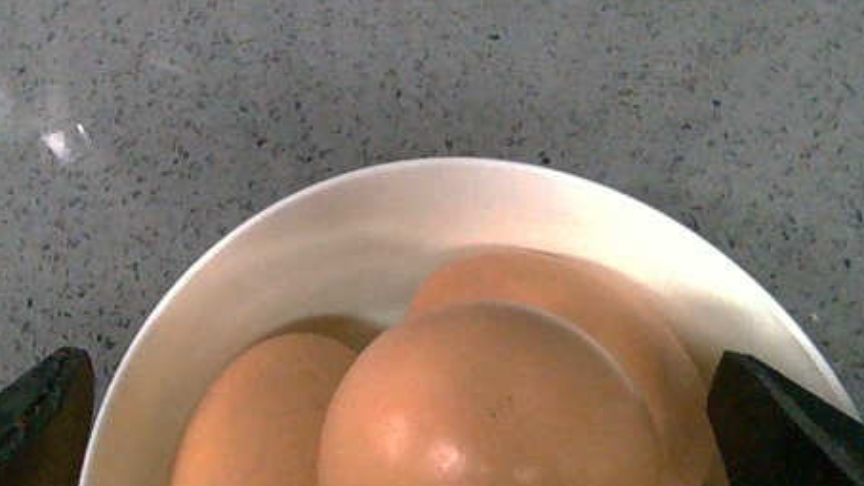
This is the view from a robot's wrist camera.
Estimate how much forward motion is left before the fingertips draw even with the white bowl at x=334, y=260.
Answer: about 0.040 meters
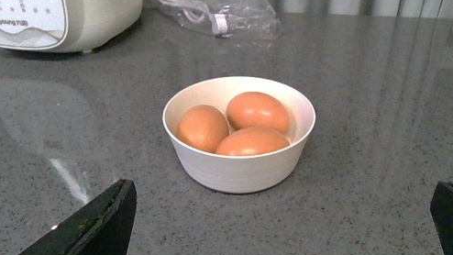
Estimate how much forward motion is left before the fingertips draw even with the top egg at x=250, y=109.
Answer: about 0.188 meters
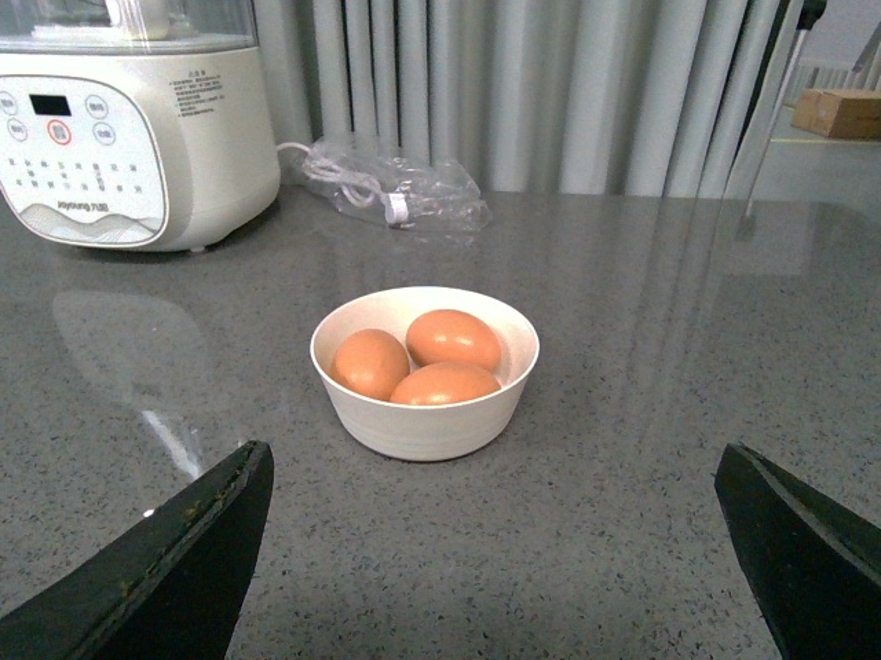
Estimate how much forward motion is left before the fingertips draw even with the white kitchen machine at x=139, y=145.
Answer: about 0.354 meters
